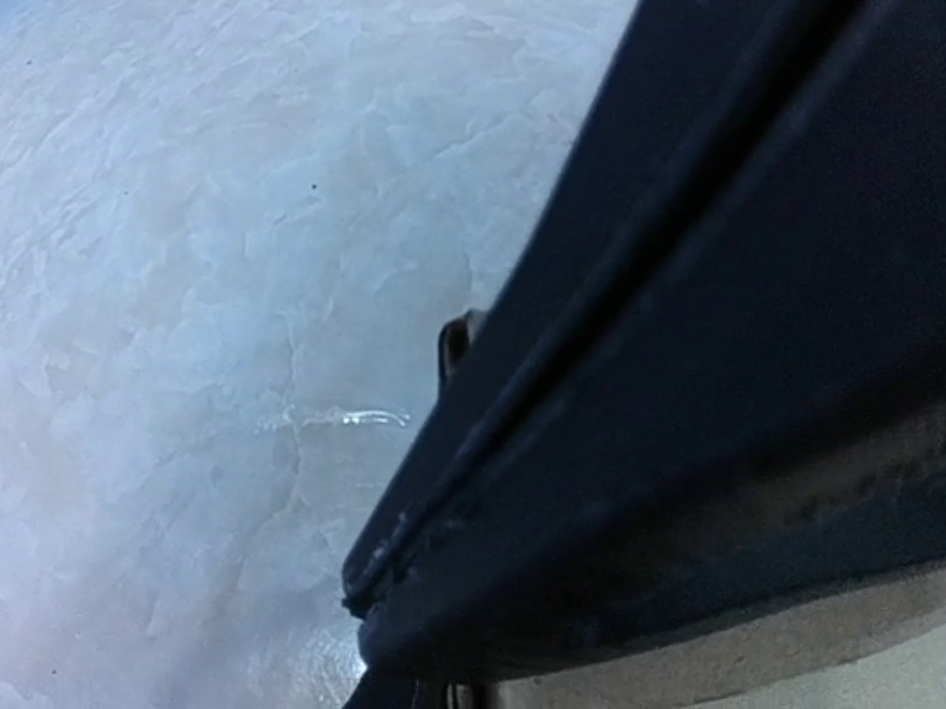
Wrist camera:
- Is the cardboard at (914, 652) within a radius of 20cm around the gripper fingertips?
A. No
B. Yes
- B
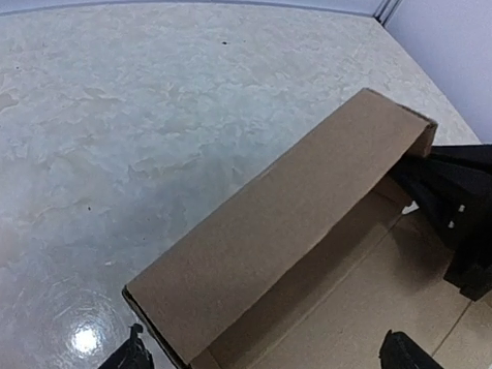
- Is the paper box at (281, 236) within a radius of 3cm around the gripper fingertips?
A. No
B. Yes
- A
